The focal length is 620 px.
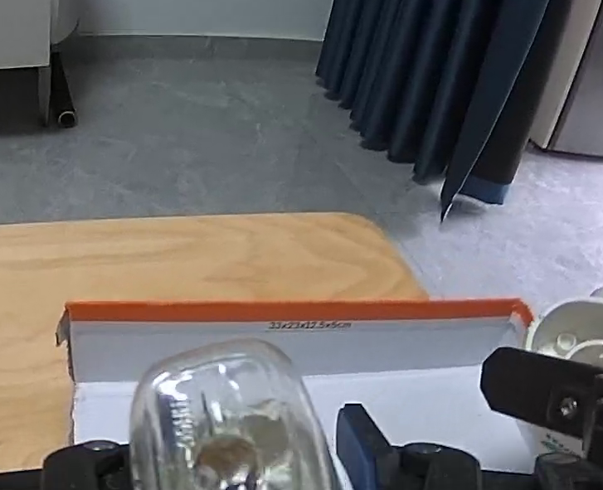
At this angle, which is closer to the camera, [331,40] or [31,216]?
[31,216]

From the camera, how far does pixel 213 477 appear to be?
113 millimetres

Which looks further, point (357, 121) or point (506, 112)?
point (357, 121)

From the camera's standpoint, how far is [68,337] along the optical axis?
0.830ft

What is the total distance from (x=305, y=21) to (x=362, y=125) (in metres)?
0.462

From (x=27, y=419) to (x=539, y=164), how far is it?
1.567m

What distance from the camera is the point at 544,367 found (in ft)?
0.488

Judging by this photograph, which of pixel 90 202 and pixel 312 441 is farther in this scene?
pixel 90 202

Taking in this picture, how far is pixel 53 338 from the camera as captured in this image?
292 millimetres

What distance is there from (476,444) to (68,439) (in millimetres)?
195

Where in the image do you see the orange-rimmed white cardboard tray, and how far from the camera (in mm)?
[299,329], 283 mm

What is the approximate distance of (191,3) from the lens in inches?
60.20

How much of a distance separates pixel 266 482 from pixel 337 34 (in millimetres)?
1528

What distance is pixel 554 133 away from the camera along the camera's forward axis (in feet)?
5.218

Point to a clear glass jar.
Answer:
[241,466]

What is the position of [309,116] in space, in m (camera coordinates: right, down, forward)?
(0.022, -0.310, 1.477)

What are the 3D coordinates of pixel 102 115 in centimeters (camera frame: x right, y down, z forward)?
(-43.1, -28.7, 128.6)

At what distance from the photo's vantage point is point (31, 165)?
108.8cm

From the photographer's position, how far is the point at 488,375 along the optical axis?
0.164 meters
